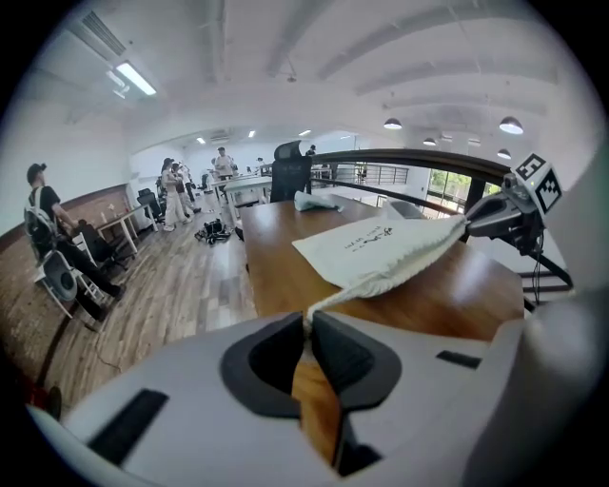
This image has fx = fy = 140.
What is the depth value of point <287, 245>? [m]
0.369 m
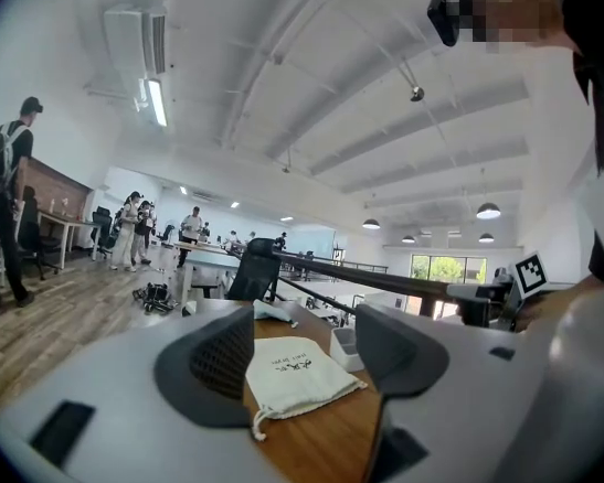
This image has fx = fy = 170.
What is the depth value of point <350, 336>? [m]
0.539 m
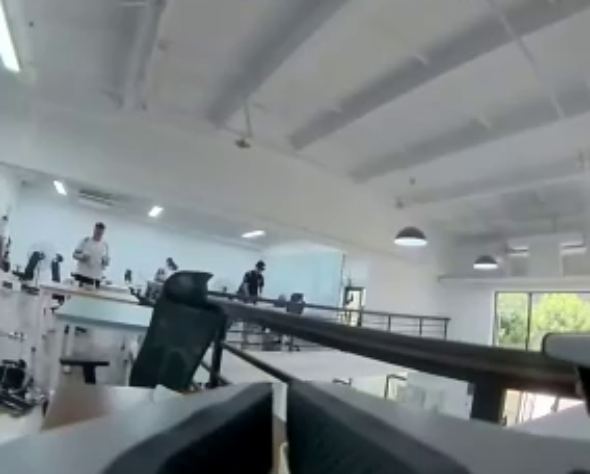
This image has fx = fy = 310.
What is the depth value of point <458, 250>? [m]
6.518 m
